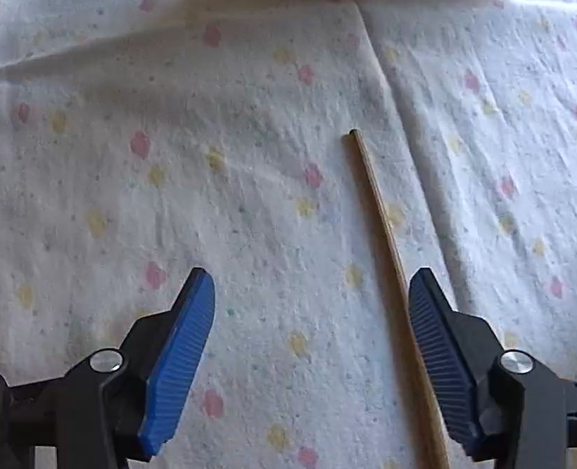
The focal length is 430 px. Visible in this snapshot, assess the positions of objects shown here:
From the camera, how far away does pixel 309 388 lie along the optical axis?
14.6 cm

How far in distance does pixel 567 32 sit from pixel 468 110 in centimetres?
9.7

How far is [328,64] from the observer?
168 mm

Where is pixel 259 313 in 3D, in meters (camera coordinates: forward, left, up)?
(0.150, 0.010, -0.028)

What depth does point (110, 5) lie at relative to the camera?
0.167 metres

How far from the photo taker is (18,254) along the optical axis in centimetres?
14.5

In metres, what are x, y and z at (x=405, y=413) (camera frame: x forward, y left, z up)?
(0.146, -0.042, -0.067)

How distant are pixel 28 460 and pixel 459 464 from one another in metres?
0.146

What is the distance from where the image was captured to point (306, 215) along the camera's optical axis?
157 mm

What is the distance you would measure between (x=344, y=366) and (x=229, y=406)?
0.140 feet

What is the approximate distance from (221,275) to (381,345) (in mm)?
62

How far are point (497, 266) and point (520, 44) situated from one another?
11.5 cm

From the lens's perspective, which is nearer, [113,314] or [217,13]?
[113,314]

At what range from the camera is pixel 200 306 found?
0.382 ft

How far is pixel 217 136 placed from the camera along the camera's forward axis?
160 millimetres

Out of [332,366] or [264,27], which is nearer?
[332,366]

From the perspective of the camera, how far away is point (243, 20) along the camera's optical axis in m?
0.170

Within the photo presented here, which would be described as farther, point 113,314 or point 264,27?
point 264,27

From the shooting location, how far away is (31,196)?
150 millimetres

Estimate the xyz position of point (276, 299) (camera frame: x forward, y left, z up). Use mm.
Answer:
(151, 4, -23)

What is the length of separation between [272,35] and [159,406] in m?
0.151
